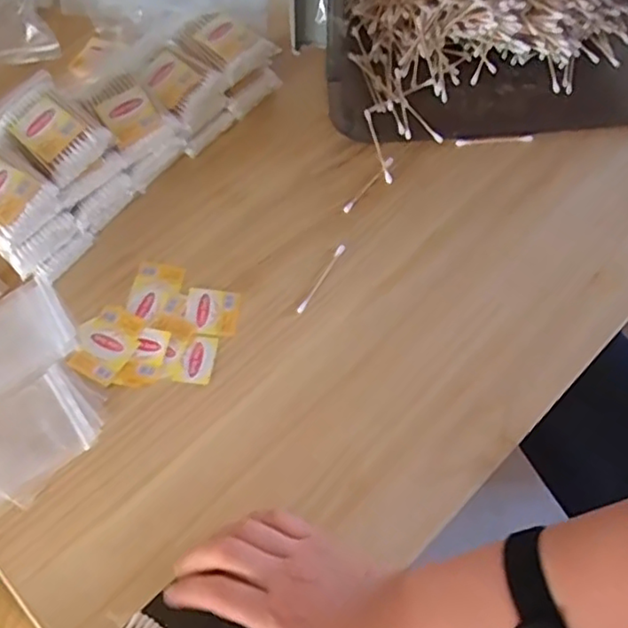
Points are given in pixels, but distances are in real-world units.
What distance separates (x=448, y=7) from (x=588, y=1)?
13.3 centimetres

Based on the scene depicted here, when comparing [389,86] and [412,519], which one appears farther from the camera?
[389,86]

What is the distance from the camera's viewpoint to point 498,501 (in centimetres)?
93.1

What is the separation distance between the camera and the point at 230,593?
1.238 feet

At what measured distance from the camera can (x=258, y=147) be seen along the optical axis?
57.8 centimetres

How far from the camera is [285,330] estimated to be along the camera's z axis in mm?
498

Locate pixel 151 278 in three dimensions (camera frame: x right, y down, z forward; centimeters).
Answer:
(-13.2, -2.8, 51.3)

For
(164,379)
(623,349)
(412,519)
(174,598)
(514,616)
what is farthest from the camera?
(623,349)

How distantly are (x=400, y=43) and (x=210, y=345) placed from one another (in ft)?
1.135

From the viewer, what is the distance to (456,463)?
1.517 feet

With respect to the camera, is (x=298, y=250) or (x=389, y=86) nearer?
(x=298, y=250)

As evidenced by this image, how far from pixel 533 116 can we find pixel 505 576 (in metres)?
0.451

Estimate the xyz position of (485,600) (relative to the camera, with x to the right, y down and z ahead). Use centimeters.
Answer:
(9.2, 15.3, 33.7)

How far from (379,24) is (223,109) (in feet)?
0.589

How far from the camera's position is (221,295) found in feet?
1.679

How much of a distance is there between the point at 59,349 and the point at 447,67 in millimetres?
428

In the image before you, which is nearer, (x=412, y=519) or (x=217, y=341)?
(x=412, y=519)

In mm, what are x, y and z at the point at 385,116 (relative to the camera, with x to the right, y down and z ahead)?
(65, -179, 572)

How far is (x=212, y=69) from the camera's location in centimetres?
52.6

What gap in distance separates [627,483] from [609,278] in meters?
0.170

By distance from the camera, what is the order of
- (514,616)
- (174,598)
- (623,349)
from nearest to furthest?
(514,616) → (174,598) → (623,349)

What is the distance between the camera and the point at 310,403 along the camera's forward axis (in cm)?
47.9

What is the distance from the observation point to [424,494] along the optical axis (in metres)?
0.447
